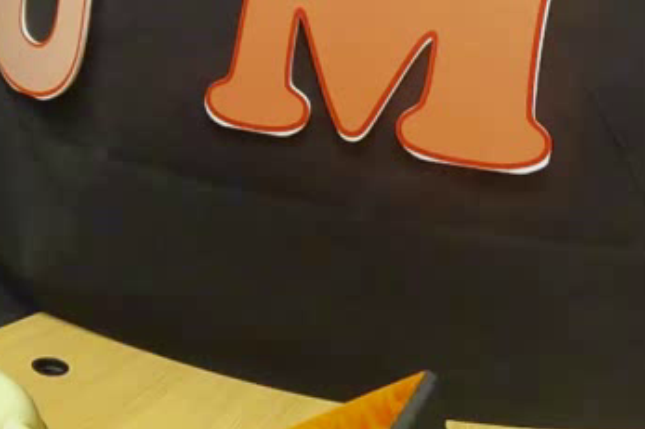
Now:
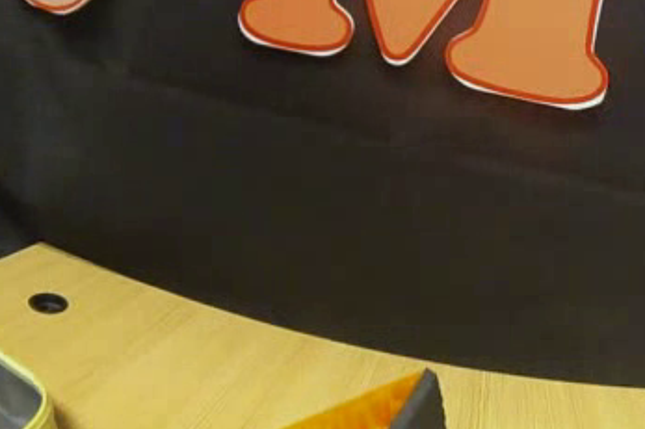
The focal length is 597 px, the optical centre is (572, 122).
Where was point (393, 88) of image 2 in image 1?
[351, 162]
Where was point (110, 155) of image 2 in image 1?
[98, 229]
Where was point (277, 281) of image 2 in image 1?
[262, 344]
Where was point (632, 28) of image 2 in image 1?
[570, 92]
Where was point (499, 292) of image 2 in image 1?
[470, 347]
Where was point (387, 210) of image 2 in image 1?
[357, 275]
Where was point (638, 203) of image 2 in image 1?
[593, 256]
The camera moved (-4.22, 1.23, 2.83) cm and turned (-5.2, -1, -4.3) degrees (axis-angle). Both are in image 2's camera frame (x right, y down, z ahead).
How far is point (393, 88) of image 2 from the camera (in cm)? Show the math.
In image 1: (351, 162)
Lens distortion: too large to triangulate
Estimated depth ≈ 53.0 cm
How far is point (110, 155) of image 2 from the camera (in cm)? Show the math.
In image 1: (98, 229)
Lens distortion: too large to triangulate
Estimated depth ≈ 52.5 cm
